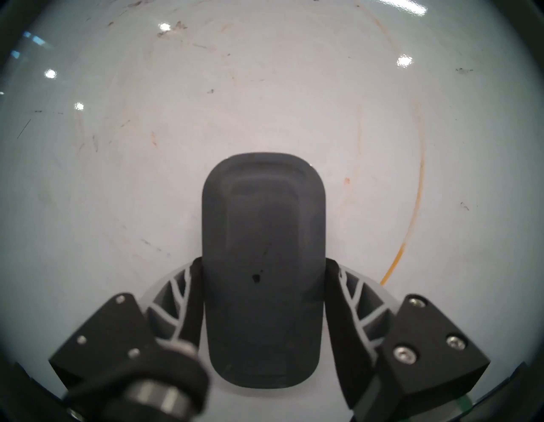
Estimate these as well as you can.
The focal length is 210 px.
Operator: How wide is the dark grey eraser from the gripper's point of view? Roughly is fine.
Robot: 58 millimeters.
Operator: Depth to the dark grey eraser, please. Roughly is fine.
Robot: 93 millimeters.
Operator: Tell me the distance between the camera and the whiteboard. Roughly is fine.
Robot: 119 millimeters.
